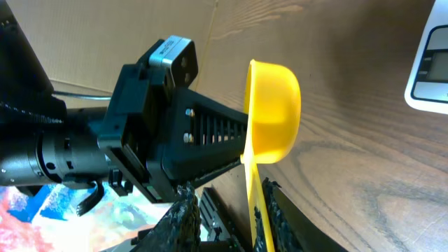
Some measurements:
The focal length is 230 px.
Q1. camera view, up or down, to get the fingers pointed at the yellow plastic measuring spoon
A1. up

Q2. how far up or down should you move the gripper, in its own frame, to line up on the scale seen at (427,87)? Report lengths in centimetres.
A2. 2.5 up

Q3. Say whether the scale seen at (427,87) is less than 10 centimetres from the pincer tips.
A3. nope

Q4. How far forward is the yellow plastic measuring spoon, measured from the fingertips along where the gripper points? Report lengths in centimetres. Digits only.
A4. 4.8

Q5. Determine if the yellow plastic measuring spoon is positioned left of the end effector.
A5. nope

